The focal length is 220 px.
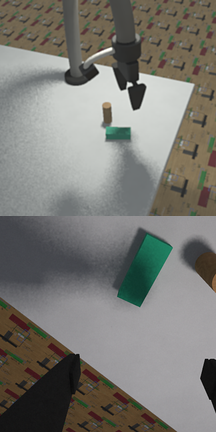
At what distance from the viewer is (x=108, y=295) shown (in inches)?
10.22

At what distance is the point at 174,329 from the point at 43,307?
0.556 ft

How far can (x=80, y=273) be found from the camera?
252mm

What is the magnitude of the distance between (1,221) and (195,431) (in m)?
0.407

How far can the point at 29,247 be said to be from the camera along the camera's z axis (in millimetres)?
246

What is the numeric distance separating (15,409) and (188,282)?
21.4 cm

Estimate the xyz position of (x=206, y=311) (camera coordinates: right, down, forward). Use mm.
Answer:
(118, -15, 253)

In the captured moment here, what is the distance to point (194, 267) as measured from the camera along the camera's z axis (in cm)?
23.1

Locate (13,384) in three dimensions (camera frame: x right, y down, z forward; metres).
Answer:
(-0.580, 0.374, 1.377)

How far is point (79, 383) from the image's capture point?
1.309 metres

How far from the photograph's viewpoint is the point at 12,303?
0.282 metres

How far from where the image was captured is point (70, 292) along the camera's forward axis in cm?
26.5

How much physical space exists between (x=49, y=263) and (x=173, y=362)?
0.669ft

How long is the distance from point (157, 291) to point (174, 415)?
212mm

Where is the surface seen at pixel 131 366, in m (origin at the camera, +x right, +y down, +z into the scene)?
(0.033, 0.061, 0.306)

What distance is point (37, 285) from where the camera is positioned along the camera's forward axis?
0.871 ft

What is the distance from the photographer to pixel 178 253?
8.93 inches
